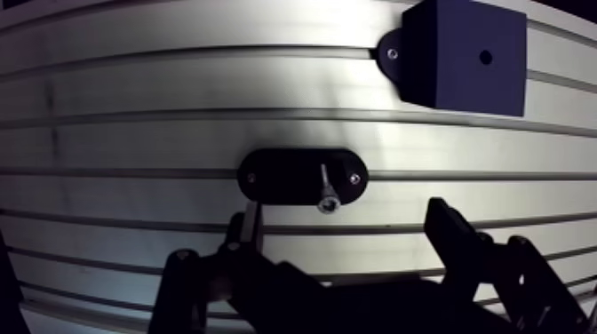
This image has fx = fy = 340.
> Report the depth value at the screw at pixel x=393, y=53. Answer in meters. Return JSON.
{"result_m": 0.244}
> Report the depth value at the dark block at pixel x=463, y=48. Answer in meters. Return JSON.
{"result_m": 0.184}
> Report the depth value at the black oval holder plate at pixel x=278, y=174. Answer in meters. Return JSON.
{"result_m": 0.264}
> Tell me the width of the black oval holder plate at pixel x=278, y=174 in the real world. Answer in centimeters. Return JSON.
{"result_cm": 4.4}
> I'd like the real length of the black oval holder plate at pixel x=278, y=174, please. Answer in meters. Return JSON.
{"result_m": 0.104}
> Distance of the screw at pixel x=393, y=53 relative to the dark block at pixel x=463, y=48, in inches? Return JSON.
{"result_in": 2.7}
